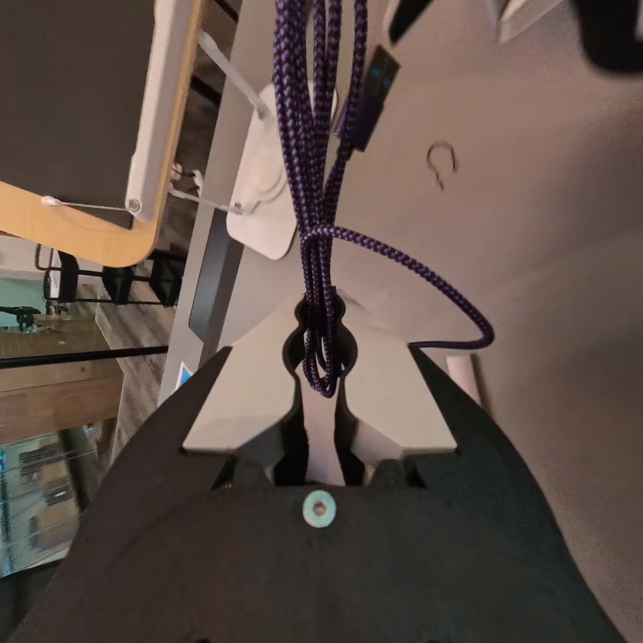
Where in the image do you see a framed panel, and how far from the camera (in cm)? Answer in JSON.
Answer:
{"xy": [115, 243], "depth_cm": 28.8}

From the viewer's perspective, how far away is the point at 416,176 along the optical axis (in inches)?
10.54

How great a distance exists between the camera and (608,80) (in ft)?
0.60

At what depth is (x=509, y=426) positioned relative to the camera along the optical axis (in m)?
0.22

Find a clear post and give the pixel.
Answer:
(209, 202)

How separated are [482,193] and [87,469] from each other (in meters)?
5.56

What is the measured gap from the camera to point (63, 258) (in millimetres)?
1505

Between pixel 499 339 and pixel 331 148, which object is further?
pixel 331 148

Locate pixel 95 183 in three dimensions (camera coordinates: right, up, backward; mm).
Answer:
(-221, 135, -265)

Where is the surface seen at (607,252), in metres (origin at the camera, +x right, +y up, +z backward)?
(0.197, 0.048, -0.185)

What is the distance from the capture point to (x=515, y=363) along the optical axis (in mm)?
219

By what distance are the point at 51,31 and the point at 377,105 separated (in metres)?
0.32

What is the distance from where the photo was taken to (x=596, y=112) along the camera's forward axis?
18.8 centimetres

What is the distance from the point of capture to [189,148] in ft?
6.57

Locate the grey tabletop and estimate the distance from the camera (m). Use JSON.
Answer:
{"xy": [504, 261], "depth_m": 0.222}

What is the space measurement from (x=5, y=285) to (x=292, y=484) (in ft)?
19.14

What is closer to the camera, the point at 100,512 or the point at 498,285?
the point at 100,512

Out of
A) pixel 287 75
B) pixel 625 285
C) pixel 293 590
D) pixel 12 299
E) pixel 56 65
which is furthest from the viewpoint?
pixel 12 299

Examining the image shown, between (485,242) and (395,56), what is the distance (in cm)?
22.2

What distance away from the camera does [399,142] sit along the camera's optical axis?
10.96 inches
